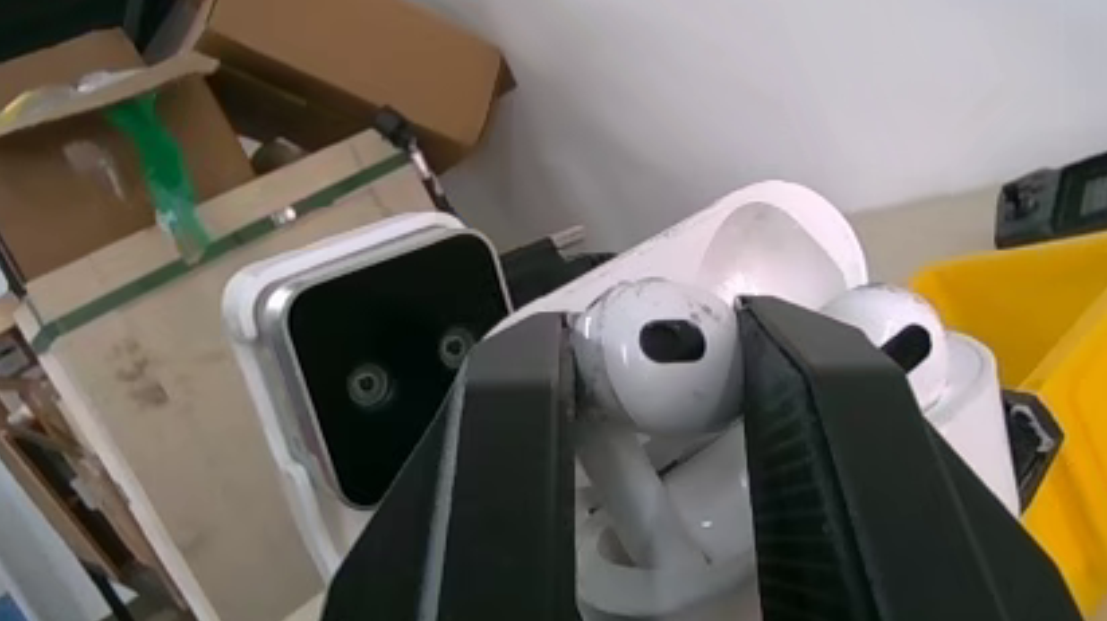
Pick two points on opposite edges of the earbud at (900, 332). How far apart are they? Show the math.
Physical span ~ 1.4 cm
Edges: (856, 289), (946, 377)
Span in pixels = sqrt((946 - 856)**2 + (377 - 289)**2) = 126 px
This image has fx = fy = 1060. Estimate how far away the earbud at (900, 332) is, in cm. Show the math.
Distance from the camera = focal length * physical span / span in pixels = 1060 * 1.4 / 126 = 11.8 cm
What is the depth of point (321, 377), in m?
0.183
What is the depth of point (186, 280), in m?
1.047
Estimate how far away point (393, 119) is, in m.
1.161
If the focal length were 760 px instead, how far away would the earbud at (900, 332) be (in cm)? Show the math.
Distance from the camera = focal length * physical span / span in pixels = 760 * 1.4 / 126 = 8.4 cm
